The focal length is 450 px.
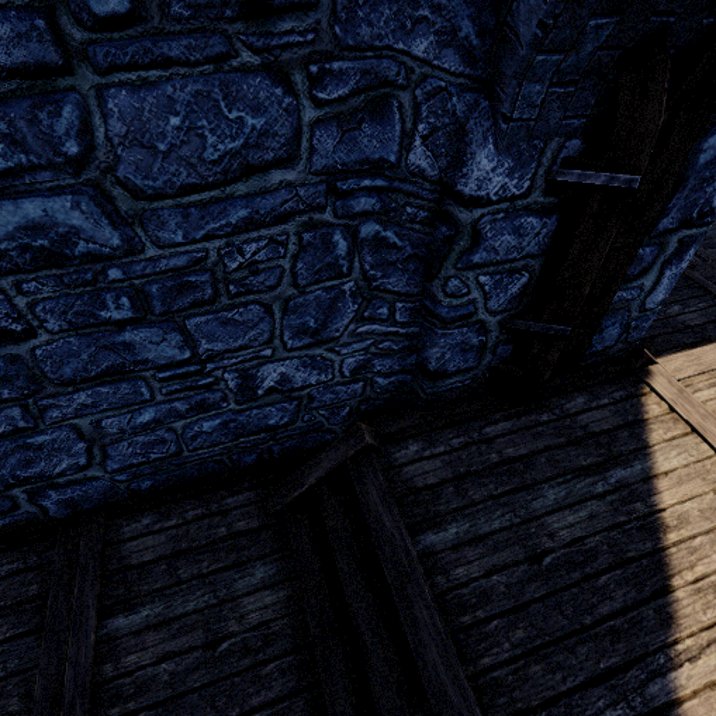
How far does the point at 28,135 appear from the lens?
1.88 meters

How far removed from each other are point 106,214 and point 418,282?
6.40 feet

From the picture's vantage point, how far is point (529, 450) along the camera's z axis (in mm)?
3705

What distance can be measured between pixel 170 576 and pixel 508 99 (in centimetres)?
389

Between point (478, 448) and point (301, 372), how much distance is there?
5.13ft

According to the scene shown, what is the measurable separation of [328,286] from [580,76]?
1801 mm

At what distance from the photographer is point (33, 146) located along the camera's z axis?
1.91 metres

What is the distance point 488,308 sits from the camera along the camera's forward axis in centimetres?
331

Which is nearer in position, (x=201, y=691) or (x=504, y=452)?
(x=201, y=691)

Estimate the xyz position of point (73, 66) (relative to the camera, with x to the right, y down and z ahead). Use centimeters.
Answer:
(-115, -118, 176)

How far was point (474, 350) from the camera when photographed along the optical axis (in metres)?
3.62

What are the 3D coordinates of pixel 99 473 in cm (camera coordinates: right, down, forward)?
(-201, 88, 356)

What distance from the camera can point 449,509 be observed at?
3356 millimetres

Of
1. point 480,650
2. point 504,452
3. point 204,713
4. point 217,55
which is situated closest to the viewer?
point 217,55

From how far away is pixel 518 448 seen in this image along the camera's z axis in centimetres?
372

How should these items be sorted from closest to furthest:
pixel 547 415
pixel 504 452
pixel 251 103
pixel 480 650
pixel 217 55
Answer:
1. pixel 217 55
2. pixel 251 103
3. pixel 480 650
4. pixel 504 452
5. pixel 547 415

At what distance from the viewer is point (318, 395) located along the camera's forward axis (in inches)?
148

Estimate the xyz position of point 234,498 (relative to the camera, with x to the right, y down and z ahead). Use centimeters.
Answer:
(-106, 119, 394)

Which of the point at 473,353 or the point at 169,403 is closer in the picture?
the point at 169,403

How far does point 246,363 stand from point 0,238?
1559 millimetres

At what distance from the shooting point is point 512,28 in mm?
1999

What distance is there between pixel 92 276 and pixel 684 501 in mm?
4287

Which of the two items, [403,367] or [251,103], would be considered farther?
[403,367]
